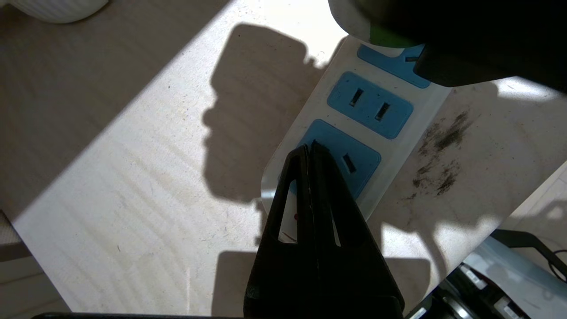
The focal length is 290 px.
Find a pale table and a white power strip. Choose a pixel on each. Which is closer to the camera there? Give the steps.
Pale table: at (133, 185), depth ≈ 18.3 cm
White power strip: at (394, 146), depth ≈ 12.3 cm
Compare the depths: 12.3 < 18.3
Closer: white power strip
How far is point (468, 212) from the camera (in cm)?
14.6
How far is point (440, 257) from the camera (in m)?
0.146
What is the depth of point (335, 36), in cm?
17.4
